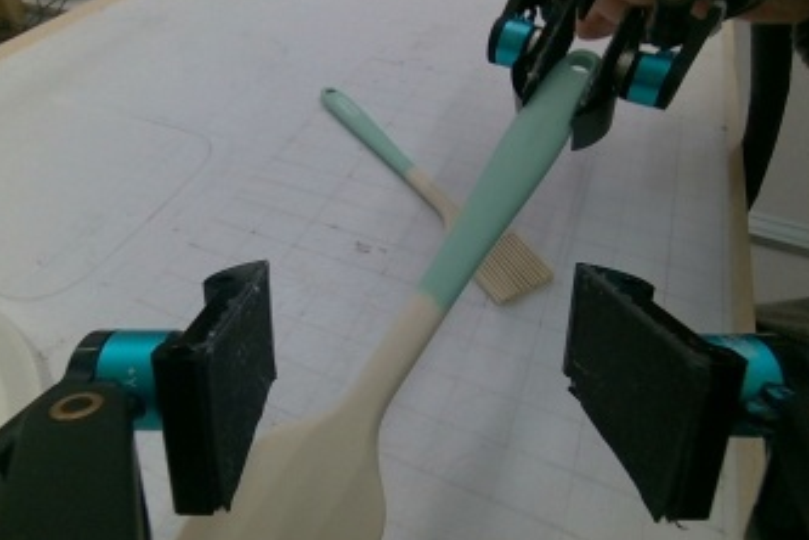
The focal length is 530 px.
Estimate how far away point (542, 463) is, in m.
0.182
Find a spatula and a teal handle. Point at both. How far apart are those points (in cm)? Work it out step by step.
Spatula: at (302, 521), depth ≈ 9.7 cm
Teal handle: at (535, 137), depth ≈ 15.8 cm
Difference across the image ≈ 10.7 cm
Depth difference = 15.8 - 9.7 = 6.1 cm
Distance = √(difference across the image² + depth difference²) = √(10.7² + 6.1²) = 12.3 cm
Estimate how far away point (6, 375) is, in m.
0.197
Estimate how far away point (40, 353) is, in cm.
21.6
